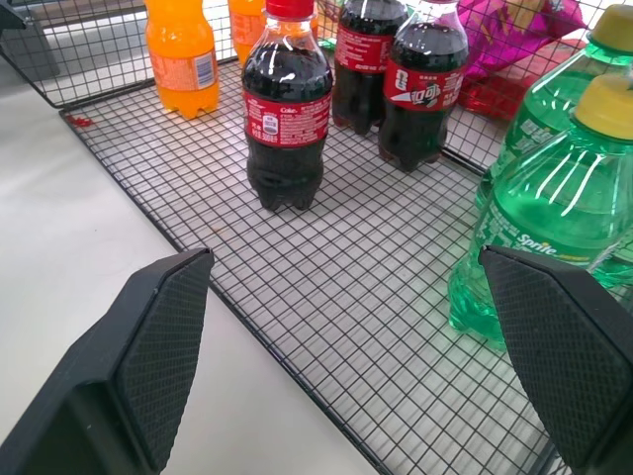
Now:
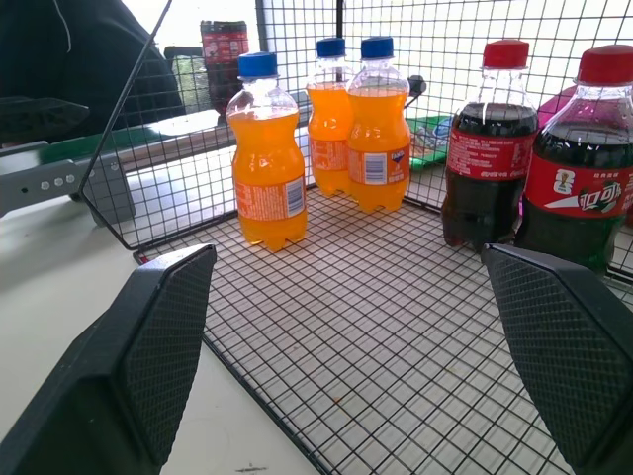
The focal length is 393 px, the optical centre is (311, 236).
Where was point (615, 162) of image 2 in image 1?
[438, 68]
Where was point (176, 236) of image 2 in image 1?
[100, 98]
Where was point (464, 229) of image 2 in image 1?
[347, 113]
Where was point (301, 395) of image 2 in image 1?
[193, 226]
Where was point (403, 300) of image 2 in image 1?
hidden
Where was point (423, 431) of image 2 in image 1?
[273, 250]
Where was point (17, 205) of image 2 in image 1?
out of view
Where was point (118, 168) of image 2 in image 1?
[31, 25]
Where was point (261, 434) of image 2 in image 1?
[162, 248]
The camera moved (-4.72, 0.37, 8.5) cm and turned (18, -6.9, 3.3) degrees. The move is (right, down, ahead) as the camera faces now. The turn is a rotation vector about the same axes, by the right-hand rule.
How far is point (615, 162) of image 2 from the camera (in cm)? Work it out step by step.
In image 1: (438, 68)
Lens distortion: small
Corrected for the turn = (438, 68) rotated by (-18, 6.9, -3.3) degrees = (474, 189)
Shift in x = 474 - 615 = -141 px
Pixels from centre = 474 - 311 = 163 px
Depth = (focal length * move right - pixels from centre * move ahead) / shift = (393 * (-4.72) - 163 * 8.5) / (-141) = (-1854.96 - 1385.5) / (-141) = -3240.46 / (-141) = 23.0 cm
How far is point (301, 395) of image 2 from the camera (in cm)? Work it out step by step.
In image 1: (193, 226)
Lens distortion: small
Corrected for the turn = (193, 226) rotated by (-18, 6.9, -3.3) degrees = (243, 357)
Shift in x = 243 - 301 = -58 px
Pixels from centre = 243 - 311 = -68 px
Depth = (focal length * move right - pixels from centre * move ahead) / shift = (393 * (-4.72) - (-68) * 8.5) / (-58) = (-1854.96 - (-578)) / (-58) = -1276.96 / (-58) = 22.0 cm
